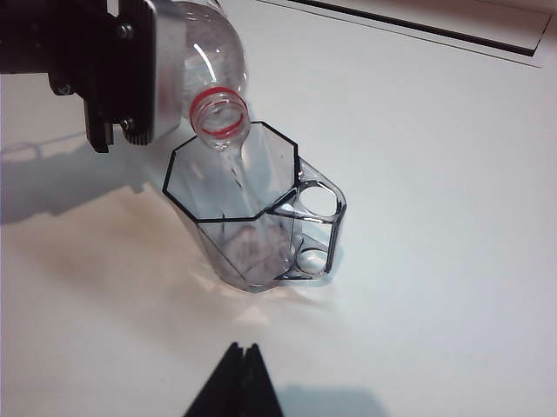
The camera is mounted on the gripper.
Prompt: Distance between end-effector fingertips and the mug near <253, 217>?
Response: About 4.5 inches

